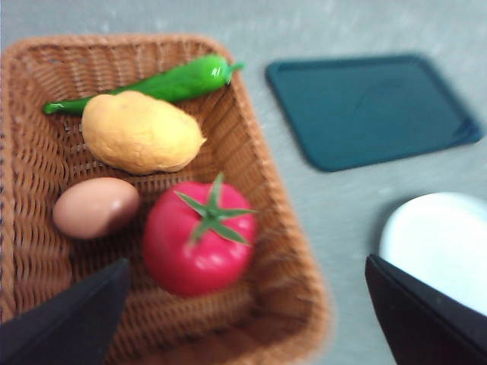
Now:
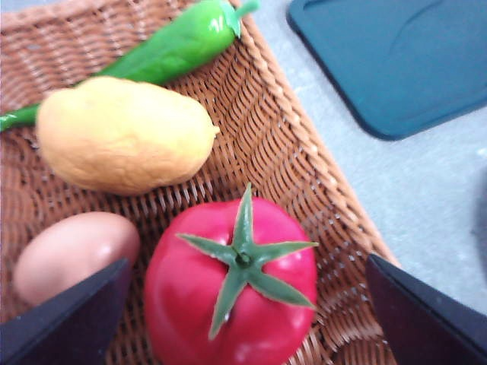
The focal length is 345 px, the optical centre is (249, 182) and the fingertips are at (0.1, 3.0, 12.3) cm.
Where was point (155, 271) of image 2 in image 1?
[155, 213]
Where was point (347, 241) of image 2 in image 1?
[275, 222]
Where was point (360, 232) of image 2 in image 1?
[284, 216]
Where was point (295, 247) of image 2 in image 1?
[243, 212]
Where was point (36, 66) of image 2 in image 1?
[80, 74]
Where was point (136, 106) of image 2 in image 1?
[155, 114]
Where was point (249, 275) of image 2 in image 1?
[212, 224]
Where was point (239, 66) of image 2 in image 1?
[224, 102]
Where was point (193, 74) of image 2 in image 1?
[191, 101]
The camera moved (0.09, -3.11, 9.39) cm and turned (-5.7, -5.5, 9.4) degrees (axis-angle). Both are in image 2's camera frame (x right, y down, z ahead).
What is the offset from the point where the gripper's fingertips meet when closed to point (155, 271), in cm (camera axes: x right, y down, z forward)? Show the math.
Match in image 1: (155, 213)
Lens distortion: small
Corrected for the turn = (155, 213) rotated by (5.7, 5.5, -9.4) degrees = (193, 190)
Parallax in y = 190 - 271 = -81 px
Pixels from centre = 190 - 182 = 8 px
Depth = (focal length × move down - pixels from centre × move ahead) / parallax = (345 × (-3.11) - 8 × 9.39) / (-81) = (-1072.95 - 75.12) / (-81) = -1148.07 / (-81) = 14.2 cm
Right of the camera = (x - centre x) × depth / focal length = (155 - 249) × 14.2 / 345 = -3.9 cm
Down from the camera = (y - centre y) × depth / focal length = (271 - 182) × 14.2 / 345 = 3.7 cm
Offset = (right, down, depth) - fingertips = (-3.9, 3.7, 14.2) - (0.1, 3.0, 12.3) = (-4.0, 0.7, 1.9) cm
If I closed now, would that point be between the fingertips? no
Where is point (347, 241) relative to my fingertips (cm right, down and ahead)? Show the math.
Match in image 1: (275, 222)
Lens distortion: small
Corrected for the turn = (275, 222) rotated by (5.7, 5.5, -9.4) degrees = (312, 180)
Parallax in y = 180 - 241 = -61 px
Pixels from centre = 180 - 182 = -2 px
Depth = (focal length × move down - pixels from centre × move ahead) / parallax = (345 × (-3.11) - (-2) × 9.39) / (-61) = (-1072.95 - (-18.78)) / (-61) = -1054.17 / (-61) = 17.3 cm
Right of the camera = (x - centre x) × depth / focal length = (347 - 249) × 17.3 / 345 = 4.9 cm
Down from the camera = (y - centre y) × depth / focal length = (241 - 182) × 17.3 / 345 = 3.0 cm
Offset = (right, down, depth) - fingertips = (4.9, 3.0, 17.3) - (0.1, 3.0, 12.3) = (4.8, 0.0, 5.0) cm
If I closed now, would that point be between the fingertips? no
